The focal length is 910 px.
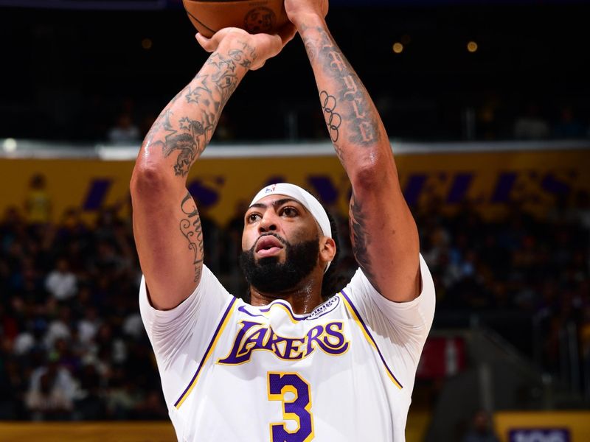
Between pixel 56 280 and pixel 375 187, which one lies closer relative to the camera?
pixel 375 187

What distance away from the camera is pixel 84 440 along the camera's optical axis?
9070 millimetres

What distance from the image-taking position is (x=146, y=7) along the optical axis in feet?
38.2

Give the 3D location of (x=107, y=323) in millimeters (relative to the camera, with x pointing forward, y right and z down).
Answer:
(11609, -2392, 1302)

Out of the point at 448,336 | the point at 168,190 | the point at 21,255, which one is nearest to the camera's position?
the point at 168,190

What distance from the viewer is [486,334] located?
11.1m

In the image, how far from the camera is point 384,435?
277 cm

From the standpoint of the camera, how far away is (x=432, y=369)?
10703 millimetres

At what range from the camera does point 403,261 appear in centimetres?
274

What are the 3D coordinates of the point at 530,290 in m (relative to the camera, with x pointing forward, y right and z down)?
(12.89, 3.33, 0.99)

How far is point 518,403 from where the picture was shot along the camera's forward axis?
1089 centimetres

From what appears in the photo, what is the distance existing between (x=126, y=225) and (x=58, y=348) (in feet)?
9.95

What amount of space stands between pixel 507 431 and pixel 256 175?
21.3 ft

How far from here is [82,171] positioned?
1445 centimetres

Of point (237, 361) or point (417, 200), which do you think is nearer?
point (237, 361)

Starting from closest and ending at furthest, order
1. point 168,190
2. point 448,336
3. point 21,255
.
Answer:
point 168,190, point 448,336, point 21,255

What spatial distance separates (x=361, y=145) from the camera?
272 cm

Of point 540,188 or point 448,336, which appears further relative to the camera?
point 540,188

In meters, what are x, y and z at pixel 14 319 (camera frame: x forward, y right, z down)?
(11.73, -3.61, 1.27)

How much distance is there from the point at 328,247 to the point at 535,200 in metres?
12.1

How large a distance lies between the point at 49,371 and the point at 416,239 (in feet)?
27.3

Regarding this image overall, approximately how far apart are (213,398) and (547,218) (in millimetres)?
12549

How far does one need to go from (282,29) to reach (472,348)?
8.25 meters
